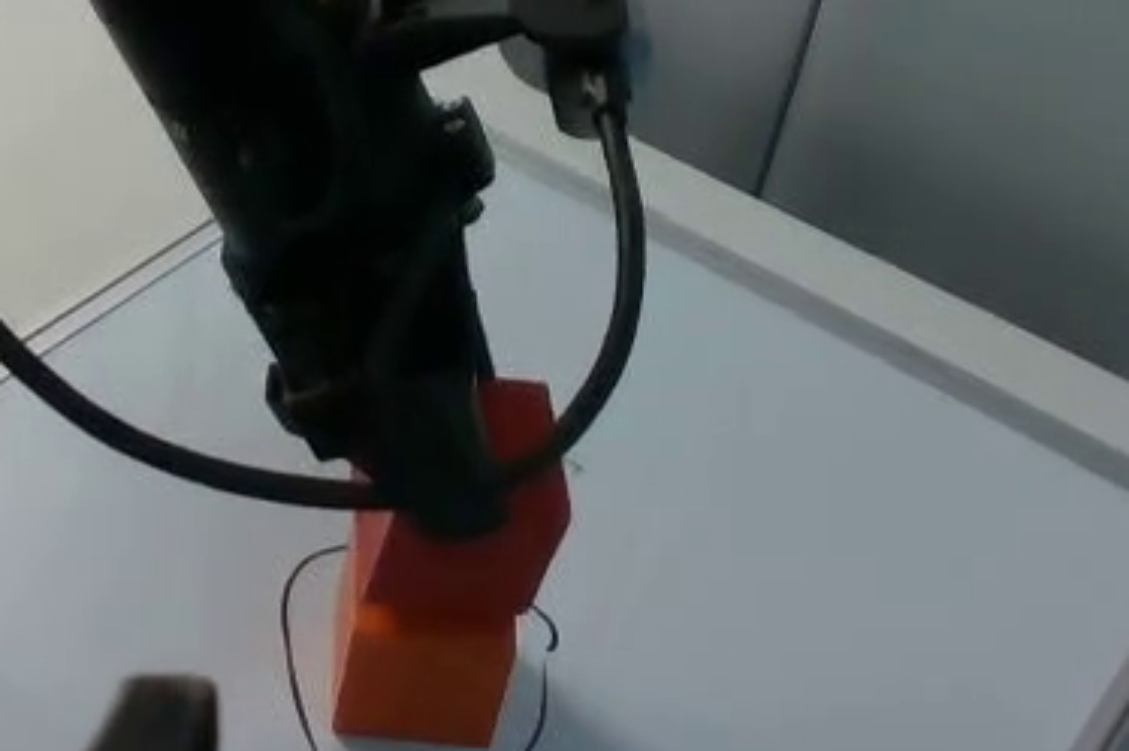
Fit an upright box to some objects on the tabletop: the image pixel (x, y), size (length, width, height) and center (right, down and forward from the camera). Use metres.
orange cube: [396, 674], [0.052, 0.012, 0.058], [-0.045, 0.094, 0.549] m

